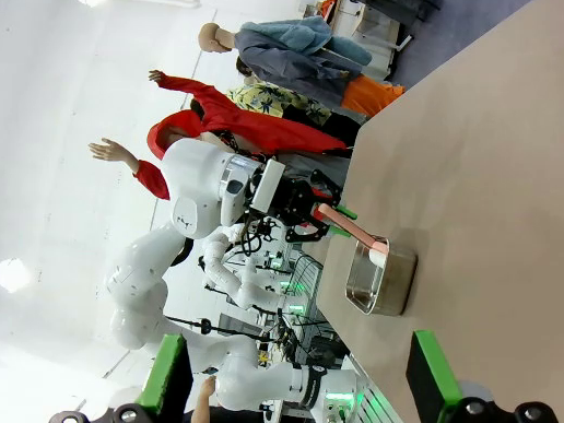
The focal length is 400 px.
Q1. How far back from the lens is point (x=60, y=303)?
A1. 14 feet.

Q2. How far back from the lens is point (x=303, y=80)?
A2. 7 feet.

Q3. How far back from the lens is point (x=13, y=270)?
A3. 14 feet.

